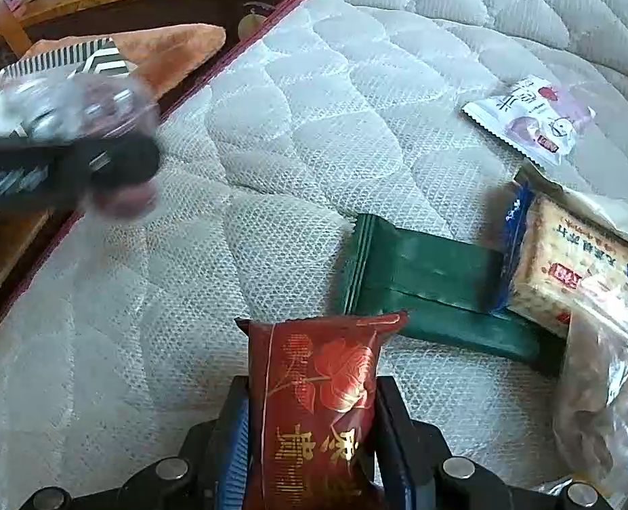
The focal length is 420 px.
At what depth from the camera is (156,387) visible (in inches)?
6.56

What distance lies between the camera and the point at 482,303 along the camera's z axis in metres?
0.152

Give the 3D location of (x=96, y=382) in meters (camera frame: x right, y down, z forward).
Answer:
(-0.104, 0.060, 0.174)

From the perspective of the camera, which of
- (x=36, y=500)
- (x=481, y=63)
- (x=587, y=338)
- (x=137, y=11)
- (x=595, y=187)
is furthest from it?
(x=137, y=11)

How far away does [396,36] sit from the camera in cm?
30.0

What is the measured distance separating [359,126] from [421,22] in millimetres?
163

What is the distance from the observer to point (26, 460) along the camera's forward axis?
6.13 inches

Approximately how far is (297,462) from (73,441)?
5.21 inches

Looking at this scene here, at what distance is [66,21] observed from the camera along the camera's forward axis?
67.2 centimetres

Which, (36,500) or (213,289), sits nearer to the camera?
(36,500)

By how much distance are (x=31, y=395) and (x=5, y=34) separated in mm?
542

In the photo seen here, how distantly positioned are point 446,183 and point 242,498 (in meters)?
0.170

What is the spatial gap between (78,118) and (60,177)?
0.076m

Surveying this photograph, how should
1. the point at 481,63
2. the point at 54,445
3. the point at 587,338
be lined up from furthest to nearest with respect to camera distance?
the point at 481,63
the point at 54,445
the point at 587,338

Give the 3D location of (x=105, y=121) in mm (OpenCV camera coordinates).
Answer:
(-86, -57, 152)

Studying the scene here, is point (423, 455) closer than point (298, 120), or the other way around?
point (423, 455)

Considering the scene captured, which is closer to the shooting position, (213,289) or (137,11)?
(213,289)

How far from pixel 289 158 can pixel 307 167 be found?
0.014 meters

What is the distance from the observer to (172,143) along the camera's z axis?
0.263 m

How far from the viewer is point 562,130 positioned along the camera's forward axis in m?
0.200

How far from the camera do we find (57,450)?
0.514ft

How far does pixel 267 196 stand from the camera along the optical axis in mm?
213

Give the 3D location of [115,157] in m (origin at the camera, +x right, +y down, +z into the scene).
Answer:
(-0.074, -0.038, 0.141)
